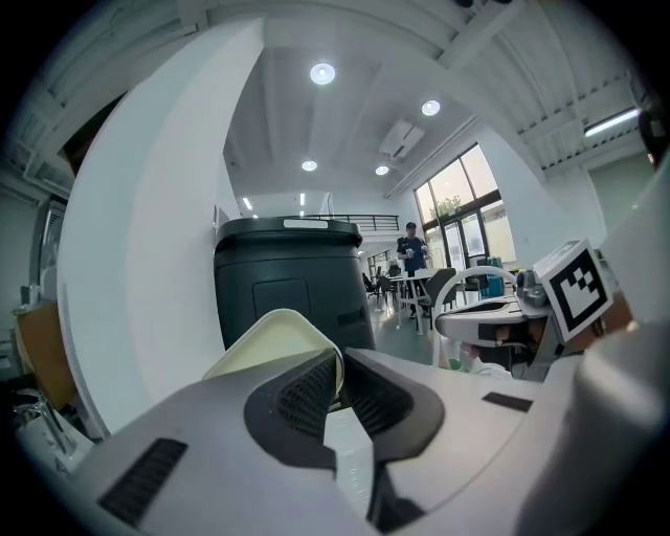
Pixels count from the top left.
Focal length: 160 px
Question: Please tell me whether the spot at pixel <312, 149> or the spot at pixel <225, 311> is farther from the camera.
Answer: the spot at pixel <312, 149>

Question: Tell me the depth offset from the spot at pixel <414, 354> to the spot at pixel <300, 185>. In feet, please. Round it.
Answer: 13 feet

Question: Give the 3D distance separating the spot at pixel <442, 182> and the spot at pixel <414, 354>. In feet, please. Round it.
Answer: 20 feet

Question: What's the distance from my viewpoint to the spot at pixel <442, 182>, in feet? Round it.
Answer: 15 feet

